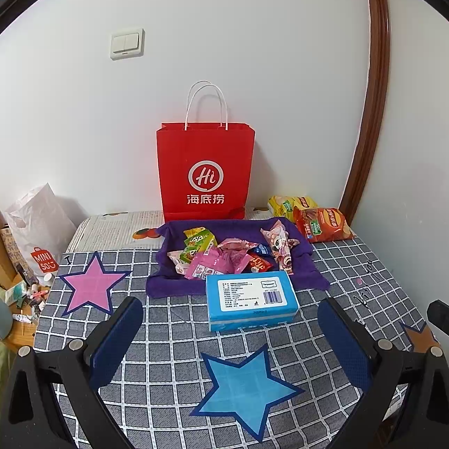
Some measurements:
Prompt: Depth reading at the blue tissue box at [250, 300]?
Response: From the viewpoint of this photo, the blue tissue box at [250, 300] is 13.6 inches away.

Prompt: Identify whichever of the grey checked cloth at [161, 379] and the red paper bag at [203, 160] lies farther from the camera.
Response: Of the grey checked cloth at [161, 379] and the red paper bag at [203, 160], the camera is farther from the red paper bag.

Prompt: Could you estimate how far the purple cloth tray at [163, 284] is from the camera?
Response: The distance between the lens and the purple cloth tray at [163, 284] is 15.3 inches.

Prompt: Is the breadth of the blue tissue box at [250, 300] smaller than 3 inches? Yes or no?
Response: No.

